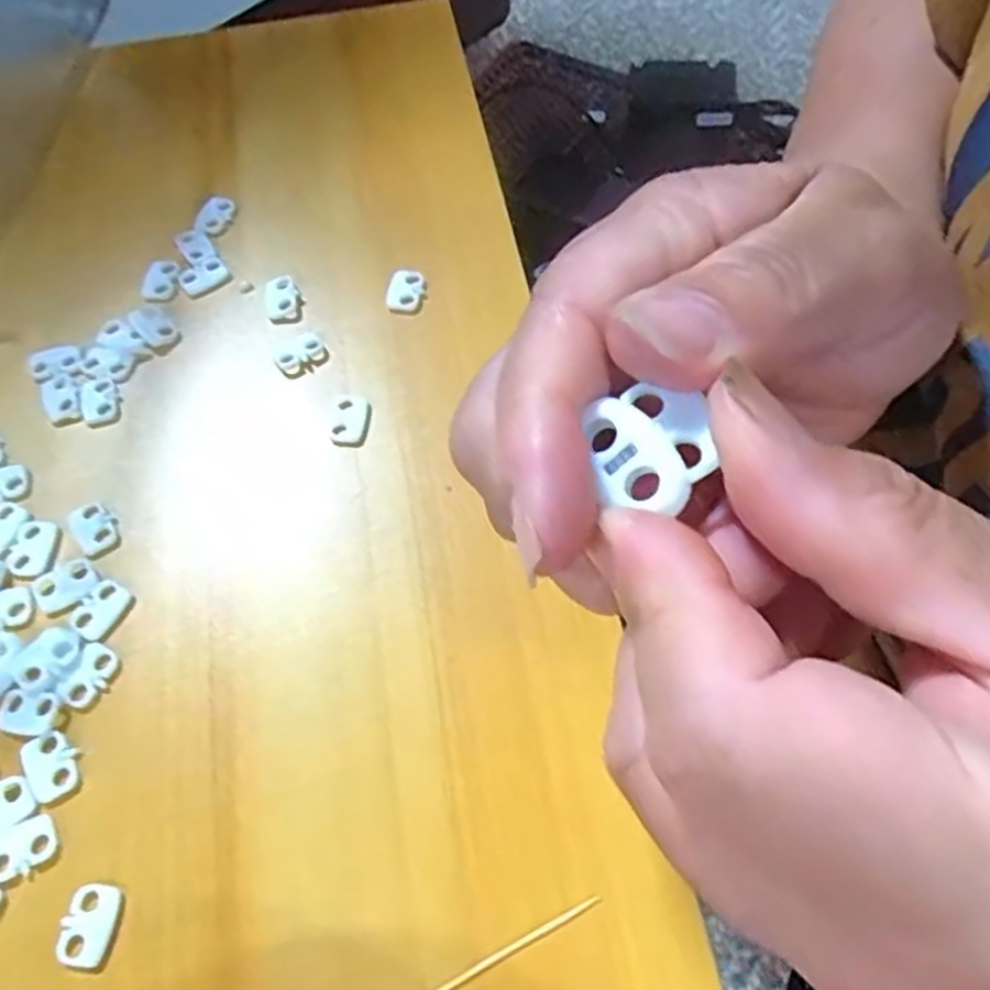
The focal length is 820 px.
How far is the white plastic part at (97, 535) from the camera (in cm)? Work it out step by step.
Endpoints: (83, 506), (106, 554)
True span: about 1.7 cm
Span in pixels = sqrt((106 - 83)^2 + (554 - 506)^2) = 53 px
Depth = focal length * true span / span in pixels = 820 * 1.7 / 53 = 26.3 cm
